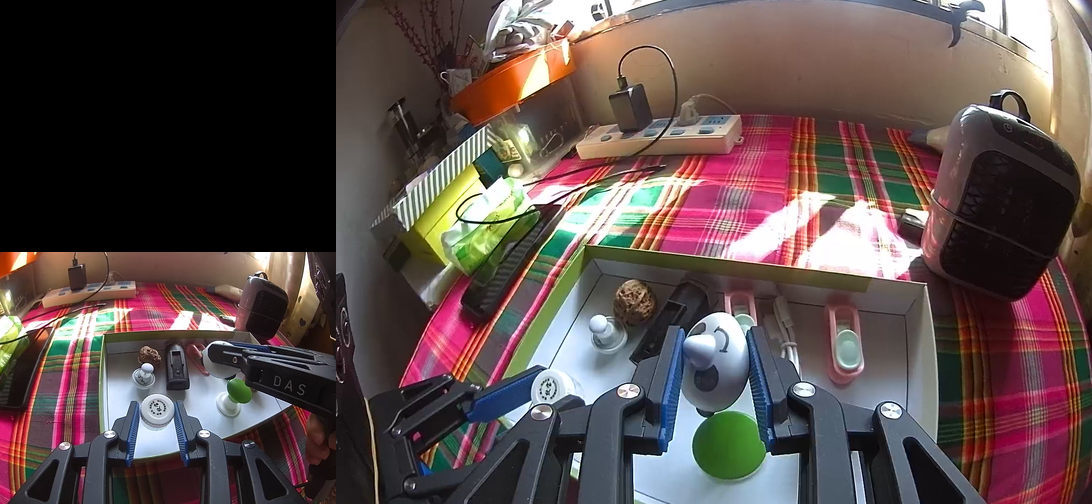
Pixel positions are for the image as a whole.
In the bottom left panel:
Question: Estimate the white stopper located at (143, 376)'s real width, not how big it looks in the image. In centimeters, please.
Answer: 2.2

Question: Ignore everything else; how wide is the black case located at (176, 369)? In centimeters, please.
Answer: 2.4

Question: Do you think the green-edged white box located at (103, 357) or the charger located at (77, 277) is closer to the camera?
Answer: green-edged white box

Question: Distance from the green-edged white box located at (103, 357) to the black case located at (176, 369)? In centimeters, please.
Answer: 8.4

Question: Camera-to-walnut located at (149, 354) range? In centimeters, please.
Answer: 17.1

